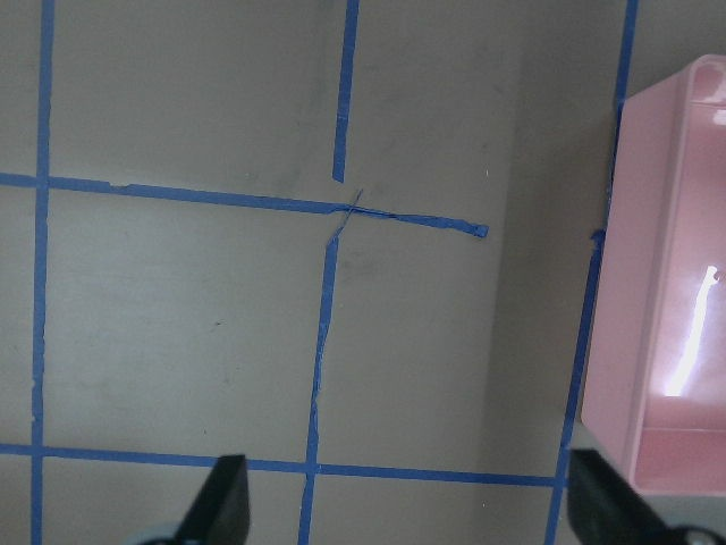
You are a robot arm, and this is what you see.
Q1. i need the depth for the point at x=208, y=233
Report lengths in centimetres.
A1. 44.9 centimetres.

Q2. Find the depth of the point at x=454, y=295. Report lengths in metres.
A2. 0.469 metres.

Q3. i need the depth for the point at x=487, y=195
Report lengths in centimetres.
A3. 45.7 centimetres.

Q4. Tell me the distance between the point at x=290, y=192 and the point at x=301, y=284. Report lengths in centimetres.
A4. 8.0 centimetres.

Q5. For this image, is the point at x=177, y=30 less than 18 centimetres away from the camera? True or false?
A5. False.

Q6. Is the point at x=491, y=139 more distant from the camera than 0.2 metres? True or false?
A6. True.

